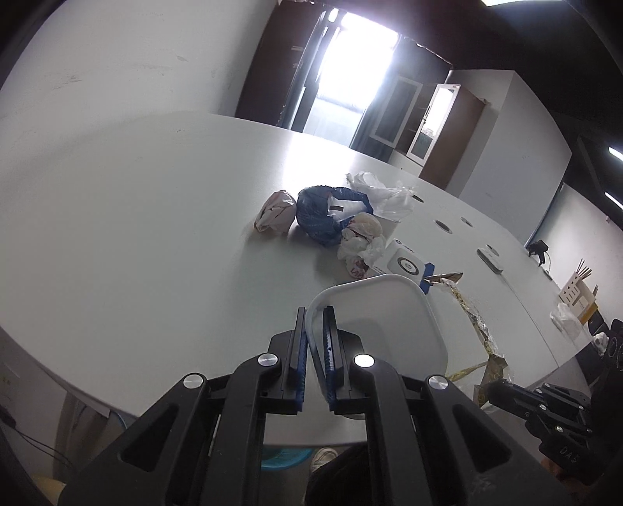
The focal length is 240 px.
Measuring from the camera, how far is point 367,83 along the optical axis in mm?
2800

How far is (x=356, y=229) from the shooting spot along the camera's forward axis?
26.8 cm

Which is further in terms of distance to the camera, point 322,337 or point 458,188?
point 458,188

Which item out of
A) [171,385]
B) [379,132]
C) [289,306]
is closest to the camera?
[171,385]

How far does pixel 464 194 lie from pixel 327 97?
2.39m

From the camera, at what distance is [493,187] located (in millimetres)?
2114

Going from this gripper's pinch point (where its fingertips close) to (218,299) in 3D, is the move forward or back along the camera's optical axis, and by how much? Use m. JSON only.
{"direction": "forward", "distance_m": 0.068}

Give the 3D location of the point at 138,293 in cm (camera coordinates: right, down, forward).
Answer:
(-15.4, 3.1, 16.6)

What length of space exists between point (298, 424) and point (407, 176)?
121.5 cm

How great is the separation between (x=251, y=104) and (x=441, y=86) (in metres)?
2.24

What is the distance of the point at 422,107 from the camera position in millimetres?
2445

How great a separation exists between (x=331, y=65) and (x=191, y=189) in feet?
11.80

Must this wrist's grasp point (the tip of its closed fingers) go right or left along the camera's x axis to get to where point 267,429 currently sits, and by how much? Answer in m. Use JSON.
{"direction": "left", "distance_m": 0.031}

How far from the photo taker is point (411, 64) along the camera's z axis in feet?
7.76

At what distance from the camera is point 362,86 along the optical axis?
2846 millimetres

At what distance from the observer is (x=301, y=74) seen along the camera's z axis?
2.47 m

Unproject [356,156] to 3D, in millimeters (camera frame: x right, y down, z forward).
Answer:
(192, -462, 1013)

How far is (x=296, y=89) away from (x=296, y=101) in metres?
0.22

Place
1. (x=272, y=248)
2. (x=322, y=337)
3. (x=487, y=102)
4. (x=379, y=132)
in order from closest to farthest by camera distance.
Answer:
(x=322, y=337)
(x=272, y=248)
(x=487, y=102)
(x=379, y=132)

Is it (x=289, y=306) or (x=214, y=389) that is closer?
(x=214, y=389)

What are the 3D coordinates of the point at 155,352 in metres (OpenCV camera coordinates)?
(-0.116, 0.070, 0.137)

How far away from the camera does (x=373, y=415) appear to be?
2.13 inches

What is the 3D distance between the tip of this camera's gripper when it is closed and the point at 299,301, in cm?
10.3

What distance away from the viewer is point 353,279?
290 mm

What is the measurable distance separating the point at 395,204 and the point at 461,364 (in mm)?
223

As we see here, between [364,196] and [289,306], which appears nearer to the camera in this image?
[289,306]

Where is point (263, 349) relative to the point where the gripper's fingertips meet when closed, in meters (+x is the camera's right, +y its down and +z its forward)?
(-0.040, 0.038, 0.046)
